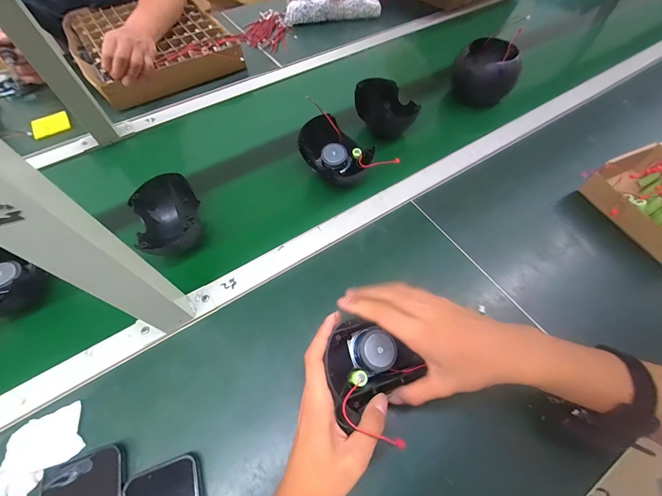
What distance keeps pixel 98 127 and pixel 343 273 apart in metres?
0.547

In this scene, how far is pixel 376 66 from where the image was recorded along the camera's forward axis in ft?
3.441

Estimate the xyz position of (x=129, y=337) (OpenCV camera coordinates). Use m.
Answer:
(-0.268, 0.119, 0.403)

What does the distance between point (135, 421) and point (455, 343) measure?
370mm

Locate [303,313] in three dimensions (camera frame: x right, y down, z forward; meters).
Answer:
(-0.040, 0.095, 0.437)

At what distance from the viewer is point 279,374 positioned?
1.269 feet

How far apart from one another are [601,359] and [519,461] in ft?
0.451

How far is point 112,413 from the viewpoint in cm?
35.7

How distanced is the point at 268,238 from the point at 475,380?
0.495m

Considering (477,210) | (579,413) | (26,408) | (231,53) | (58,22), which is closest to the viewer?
(579,413)

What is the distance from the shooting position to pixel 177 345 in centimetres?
39.7

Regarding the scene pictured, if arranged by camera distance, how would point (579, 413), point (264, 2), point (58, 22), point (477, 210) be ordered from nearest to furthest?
point (579, 413), point (477, 210), point (58, 22), point (264, 2)

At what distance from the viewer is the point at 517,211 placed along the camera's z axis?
49.6 centimetres

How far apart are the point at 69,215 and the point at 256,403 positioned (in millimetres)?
273

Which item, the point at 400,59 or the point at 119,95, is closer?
the point at 119,95

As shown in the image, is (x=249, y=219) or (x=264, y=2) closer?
(x=249, y=219)

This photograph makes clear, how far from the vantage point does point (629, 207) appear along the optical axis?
449 millimetres

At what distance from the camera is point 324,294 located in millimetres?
449

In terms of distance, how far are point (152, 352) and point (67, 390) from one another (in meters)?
0.099

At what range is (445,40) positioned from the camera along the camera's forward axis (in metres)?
0.914

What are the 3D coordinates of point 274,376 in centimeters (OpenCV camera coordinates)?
(-7.2, 16.3, 38.5)

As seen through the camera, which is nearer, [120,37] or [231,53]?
[120,37]

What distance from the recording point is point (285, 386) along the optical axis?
1.240 feet
